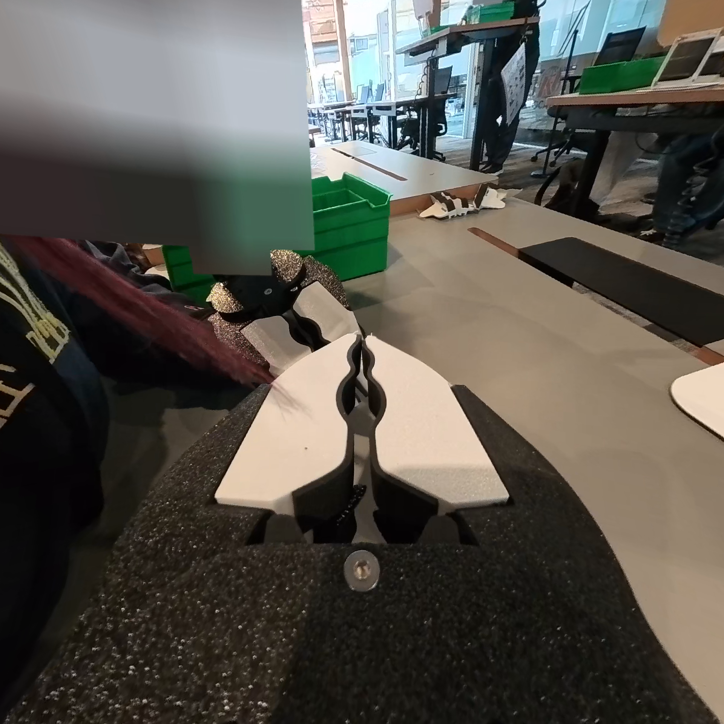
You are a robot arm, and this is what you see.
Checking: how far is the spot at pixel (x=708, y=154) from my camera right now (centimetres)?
138.8 centimetres
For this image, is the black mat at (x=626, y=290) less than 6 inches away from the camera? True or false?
False
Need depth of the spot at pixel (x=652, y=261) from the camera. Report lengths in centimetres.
39.2 centimetres
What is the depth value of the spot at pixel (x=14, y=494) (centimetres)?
15.7 centimetres
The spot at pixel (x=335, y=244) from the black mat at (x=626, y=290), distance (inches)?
13.9 inches
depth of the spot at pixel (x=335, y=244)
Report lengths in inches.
15.8 inches
